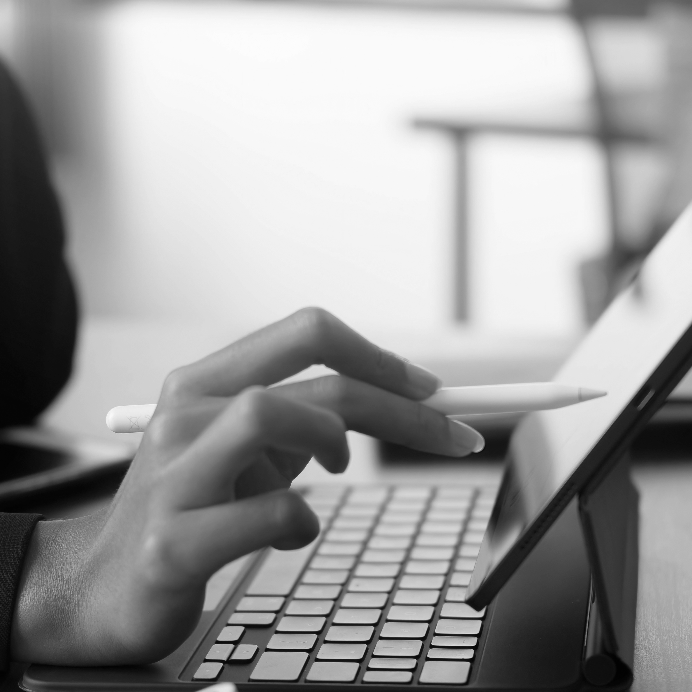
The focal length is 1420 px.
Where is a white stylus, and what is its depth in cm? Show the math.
Location: (438, 403)
Edge pixels: (106, 420), (604, 392)
Apparent span = sqrt((604 - 106)^2 + (420 - 392)^2) = 499 px
Actual span ≈ 16.6 cm
Distance = focal length * actual span / apparent span = 1420 * 16.6 / 499 = 47.2 cm
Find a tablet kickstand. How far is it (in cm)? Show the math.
Location: (610, 575)
Edge pixels: (610, 685), (623, 457)
Apparent span = sqrt((623 - 610)^2 + (685 - 457)^2) = 228 px
Actual span ≈ 7.2 cm
Distance = focal length * actual span / apparent span = 1420 * 7.2 / 228 = 44.8 cm
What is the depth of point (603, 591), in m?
0.43
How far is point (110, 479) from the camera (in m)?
0.72
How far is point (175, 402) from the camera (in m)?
0.47
